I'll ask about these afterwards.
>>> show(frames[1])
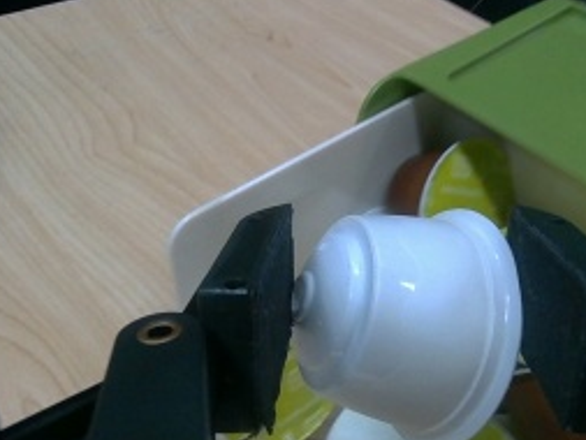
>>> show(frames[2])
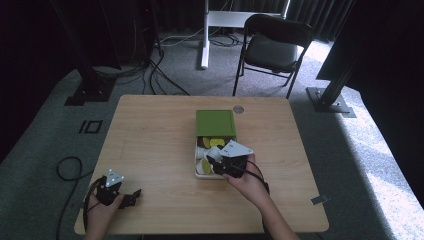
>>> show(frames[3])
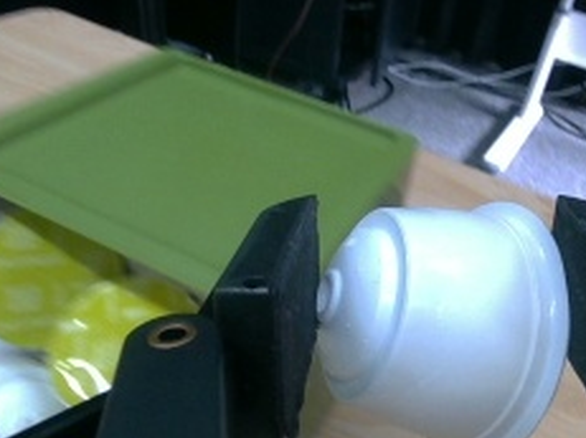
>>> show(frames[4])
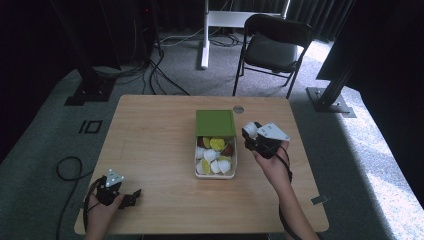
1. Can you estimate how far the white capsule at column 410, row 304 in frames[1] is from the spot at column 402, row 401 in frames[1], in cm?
The distance is about 1.6 cm.
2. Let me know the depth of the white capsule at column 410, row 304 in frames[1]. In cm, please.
Roughly 7.5 cm from the viewpoint.
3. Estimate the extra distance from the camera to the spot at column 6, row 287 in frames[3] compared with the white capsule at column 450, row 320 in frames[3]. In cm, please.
13.3 cm more distance.
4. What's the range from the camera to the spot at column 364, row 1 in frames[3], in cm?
Estimated at 173.0 cm.
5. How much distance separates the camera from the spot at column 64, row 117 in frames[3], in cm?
Approximately 23.1 cm.
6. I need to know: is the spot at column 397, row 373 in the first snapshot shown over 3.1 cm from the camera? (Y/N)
Y
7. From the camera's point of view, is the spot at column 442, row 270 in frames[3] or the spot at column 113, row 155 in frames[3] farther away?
The spot at column 113, row 155 in frames[3], it's more distant.
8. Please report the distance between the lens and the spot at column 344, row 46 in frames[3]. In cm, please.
It's 177.1 cm away.
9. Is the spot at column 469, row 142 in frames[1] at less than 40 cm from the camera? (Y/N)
Y
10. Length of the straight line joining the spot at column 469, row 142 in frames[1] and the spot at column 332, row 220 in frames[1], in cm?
I get 5.9 cm.
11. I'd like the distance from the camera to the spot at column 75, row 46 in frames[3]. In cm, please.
It's roughly 58.3 cm from the lens.
